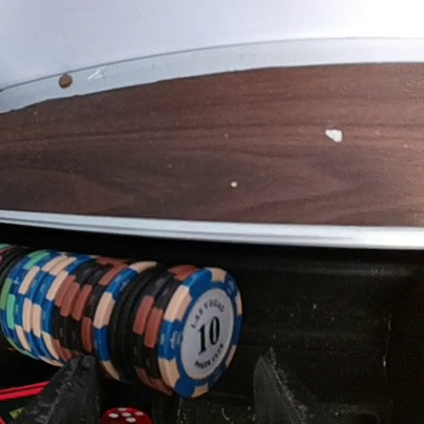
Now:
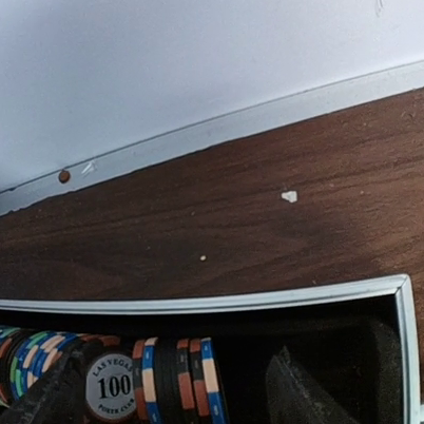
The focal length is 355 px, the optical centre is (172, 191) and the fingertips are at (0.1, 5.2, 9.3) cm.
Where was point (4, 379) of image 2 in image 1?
out of view
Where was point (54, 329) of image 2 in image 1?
[56, 248]
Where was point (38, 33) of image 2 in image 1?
out of view
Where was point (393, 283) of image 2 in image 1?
out of view
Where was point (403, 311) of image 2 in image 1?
out of view
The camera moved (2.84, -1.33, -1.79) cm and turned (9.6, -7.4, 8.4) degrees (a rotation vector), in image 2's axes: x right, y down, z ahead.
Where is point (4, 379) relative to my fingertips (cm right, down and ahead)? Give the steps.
Match in image 1: out of view, so can't triangulate
Estimated depth ≈ 12.1 cm
Right of the camera ≈ -6.9 cm
Down from the camera ≈ 7.7 cm
Offset = (right, down, depth) - fingertips = (-6.9, 7.7, 12.1) - (0.1, 5.2, 9.3) = (-7.0, 2.5, 2.8) cm
Between the fingers? no
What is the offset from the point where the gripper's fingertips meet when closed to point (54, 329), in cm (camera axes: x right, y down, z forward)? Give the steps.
Match in image 1: (56, 248)
Lens distortion: too large to triangulate
Estimated depth ≈ 13.7 cm
Right of the camera ≈ -5.0 cm
Down from the camera ≈ 5.8 cm
Offset = (right, down, depth) - fingertips = (-5.0, 5.8, 13.7) - (0.1, 5.2, 9.3) = (-5.1, 0.6, 4.4) cm
Between the fingers? no
